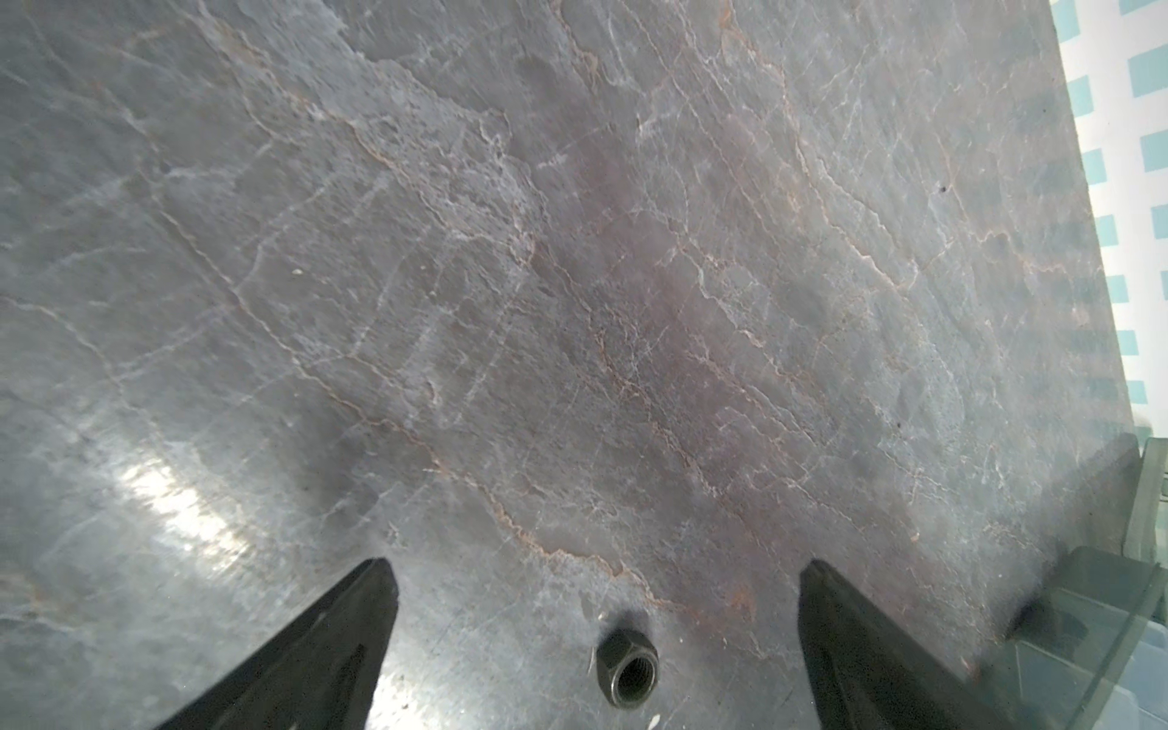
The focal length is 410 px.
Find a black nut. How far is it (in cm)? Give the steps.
Position in the image: (626, 655)
Edge pixels: (597, 670), (658, 666)
Size in the image = sqrt((658 - 597)**2 + (670 - 666)**2) = 61 px
Physical size ~ 2.3 cm
Distance from the camera = focal length * physical size / size in the image = 410 * 2.3 / 61 = 15.5 cm
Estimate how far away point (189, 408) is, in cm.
10.2
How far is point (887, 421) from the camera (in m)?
0.229
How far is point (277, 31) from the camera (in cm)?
10.8
